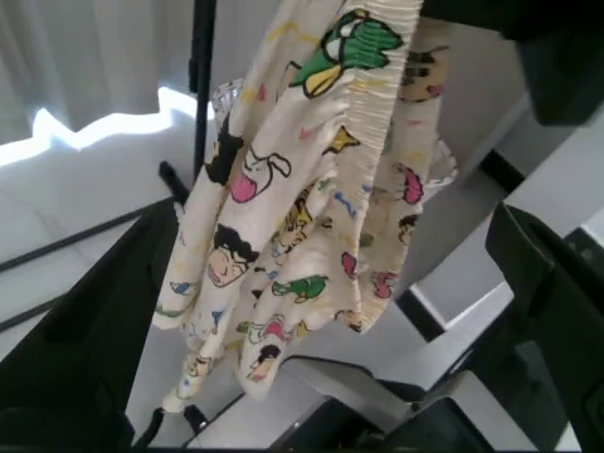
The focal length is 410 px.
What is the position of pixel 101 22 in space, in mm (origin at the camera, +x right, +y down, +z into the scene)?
(-517, -526, 1044)

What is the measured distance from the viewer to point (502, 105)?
1338 millimetres

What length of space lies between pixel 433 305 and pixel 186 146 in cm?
90.1

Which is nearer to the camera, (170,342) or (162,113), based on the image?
(170,342)

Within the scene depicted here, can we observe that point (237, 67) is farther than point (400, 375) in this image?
Yes

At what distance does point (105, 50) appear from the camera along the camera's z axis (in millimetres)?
1113

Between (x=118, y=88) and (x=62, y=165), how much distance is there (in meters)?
0.29

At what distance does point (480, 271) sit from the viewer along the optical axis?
0.92 metres

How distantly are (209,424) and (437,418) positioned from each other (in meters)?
0.37

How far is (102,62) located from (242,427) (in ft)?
3.36

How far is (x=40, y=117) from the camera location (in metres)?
1.16

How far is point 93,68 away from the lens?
3.729 feet

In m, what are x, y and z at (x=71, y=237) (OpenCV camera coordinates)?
(-0.607, 0.028, 1.064)

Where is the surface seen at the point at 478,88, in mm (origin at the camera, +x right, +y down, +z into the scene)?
(586, -459, 1369)

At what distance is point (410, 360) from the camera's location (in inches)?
43.81

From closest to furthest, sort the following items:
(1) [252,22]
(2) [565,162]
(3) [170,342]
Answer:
(2) [565,162], (3) [170,342], (1) [252,22]

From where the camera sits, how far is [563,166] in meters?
0.70

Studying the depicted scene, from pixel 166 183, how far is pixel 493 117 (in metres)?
1.08

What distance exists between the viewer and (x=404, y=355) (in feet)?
3.67

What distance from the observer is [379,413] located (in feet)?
2.40

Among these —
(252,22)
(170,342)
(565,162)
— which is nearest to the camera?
(565,162)

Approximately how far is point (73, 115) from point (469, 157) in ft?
4.30

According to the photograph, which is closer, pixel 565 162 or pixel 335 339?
pixel 565 162
